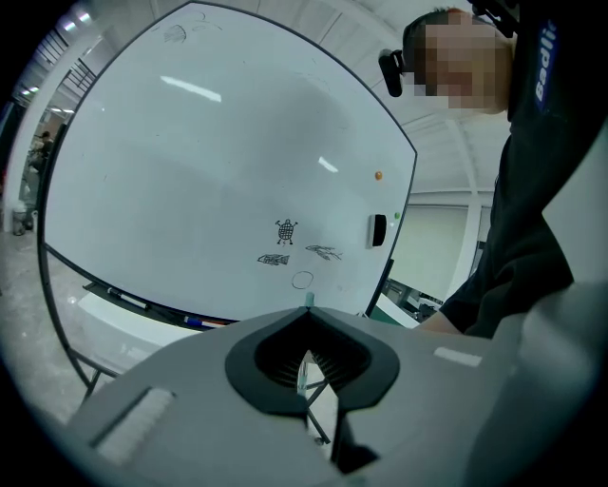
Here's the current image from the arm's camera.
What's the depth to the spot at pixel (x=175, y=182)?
21.2 cm.
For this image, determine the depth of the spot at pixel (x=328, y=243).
40.0 cm.
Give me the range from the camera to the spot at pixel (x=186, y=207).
23.2 cm.
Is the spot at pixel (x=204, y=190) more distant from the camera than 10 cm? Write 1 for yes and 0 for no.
1
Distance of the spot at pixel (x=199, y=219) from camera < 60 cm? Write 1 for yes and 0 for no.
1
